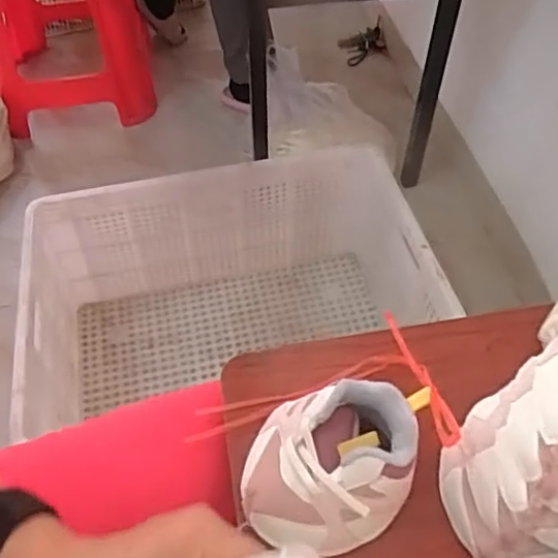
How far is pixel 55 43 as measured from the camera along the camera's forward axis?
69.60 inches

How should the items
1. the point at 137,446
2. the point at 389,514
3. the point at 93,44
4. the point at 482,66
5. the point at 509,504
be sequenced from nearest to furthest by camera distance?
the point at 509,504
the point at 389,514
the point at 137,446
the point at 482,66
the point at 93,44

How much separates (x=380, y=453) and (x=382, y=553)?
77 mm

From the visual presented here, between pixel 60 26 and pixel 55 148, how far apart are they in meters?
0.50

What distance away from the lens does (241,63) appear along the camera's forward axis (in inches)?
58.92

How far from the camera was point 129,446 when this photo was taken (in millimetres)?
530

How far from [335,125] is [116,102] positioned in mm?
558

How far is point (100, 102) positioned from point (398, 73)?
0.87 m

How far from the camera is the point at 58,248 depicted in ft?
3.52

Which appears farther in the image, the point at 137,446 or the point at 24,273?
the point at 24,273

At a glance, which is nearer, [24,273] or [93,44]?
[24,273]

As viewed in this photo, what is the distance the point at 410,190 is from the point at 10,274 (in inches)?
36.65

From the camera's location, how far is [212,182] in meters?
1.03

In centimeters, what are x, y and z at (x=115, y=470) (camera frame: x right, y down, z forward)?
(-13.1, 14.6, 51.8)

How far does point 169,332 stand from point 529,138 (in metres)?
0.93

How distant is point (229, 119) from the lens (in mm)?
1530

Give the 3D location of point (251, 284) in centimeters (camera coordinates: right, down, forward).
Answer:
(-5.6, 0.4, 123.4)

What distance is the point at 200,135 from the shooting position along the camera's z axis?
152.0 centimetres

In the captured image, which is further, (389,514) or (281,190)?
(281,190)

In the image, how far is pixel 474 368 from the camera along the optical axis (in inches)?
22.45

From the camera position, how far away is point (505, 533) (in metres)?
0.44

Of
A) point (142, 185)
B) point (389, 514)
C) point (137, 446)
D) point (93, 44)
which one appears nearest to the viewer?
point (389, 514)

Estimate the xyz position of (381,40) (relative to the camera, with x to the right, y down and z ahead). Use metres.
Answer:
(0.301, -0.698, 1.722)
